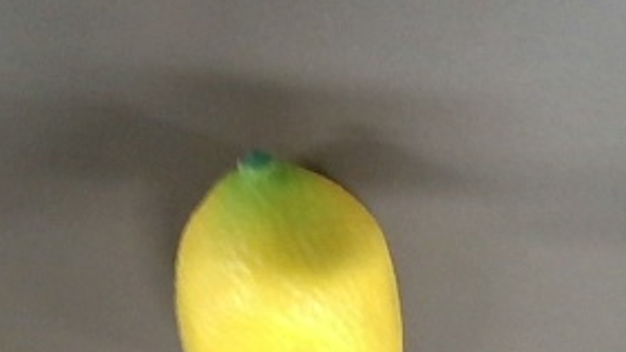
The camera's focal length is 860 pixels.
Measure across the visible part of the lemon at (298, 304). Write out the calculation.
Real size ~ 6.1 cm
Opposite edges: (175, 304), (401, 304)
Apparent size = 401 - 175 = 226 px
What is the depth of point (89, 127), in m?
0.26
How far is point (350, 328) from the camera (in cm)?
21.6
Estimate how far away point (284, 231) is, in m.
0.21
